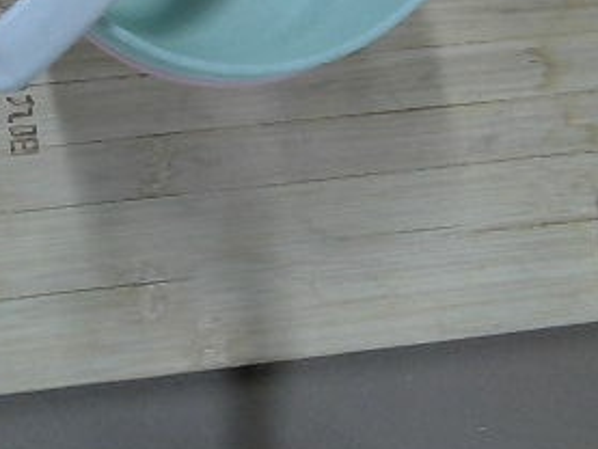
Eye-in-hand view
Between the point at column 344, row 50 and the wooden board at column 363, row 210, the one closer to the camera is the point at column 344, row 50.
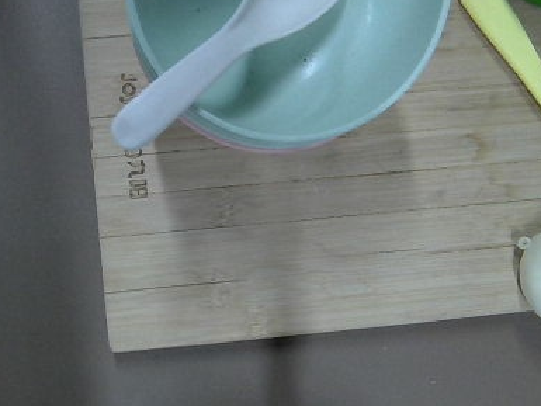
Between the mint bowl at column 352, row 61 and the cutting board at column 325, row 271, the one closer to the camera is the mint bowl.
